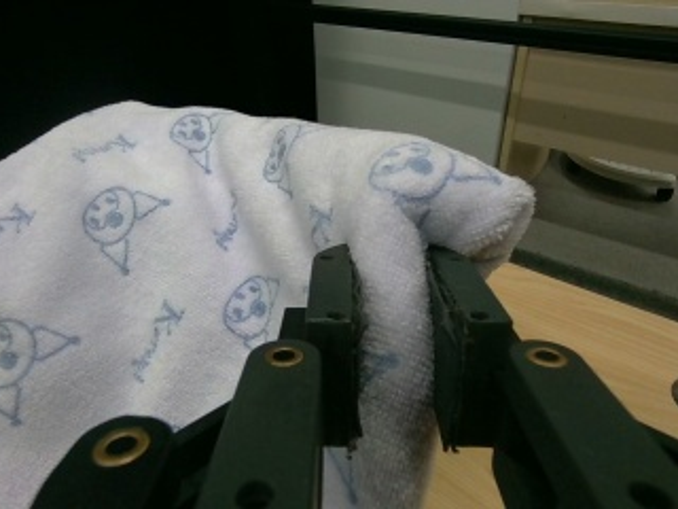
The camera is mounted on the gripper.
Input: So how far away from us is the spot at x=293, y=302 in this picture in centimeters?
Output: 12.0 cm
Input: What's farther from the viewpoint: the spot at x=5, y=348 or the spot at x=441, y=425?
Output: the spot at x=5, y=348
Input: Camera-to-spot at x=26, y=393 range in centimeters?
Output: 11.9 cm
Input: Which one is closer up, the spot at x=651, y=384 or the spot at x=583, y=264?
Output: the spot at x=651, y=384
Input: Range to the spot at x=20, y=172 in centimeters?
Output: 14.7 cm
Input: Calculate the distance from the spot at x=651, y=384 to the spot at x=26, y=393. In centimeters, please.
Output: 43.2 cm
